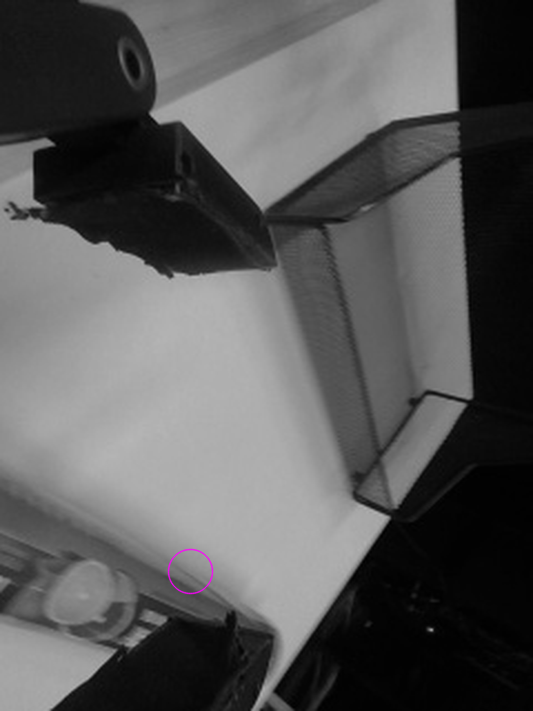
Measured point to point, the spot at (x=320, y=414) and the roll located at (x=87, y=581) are 26 cm apart.
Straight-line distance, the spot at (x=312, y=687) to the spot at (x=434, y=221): 227 cm.
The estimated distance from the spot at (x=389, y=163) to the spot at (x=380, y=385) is 24 cm.
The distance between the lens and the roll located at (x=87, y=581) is 22 cm.
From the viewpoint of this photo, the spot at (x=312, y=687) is 205 cm away.
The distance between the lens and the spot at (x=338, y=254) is 41 cm.
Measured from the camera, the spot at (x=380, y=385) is 50 cm away.
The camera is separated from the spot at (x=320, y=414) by 43 cm.
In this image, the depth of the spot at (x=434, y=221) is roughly 45 cm.
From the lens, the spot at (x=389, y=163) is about 33 cm away.
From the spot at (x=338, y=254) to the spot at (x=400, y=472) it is 23 cm.
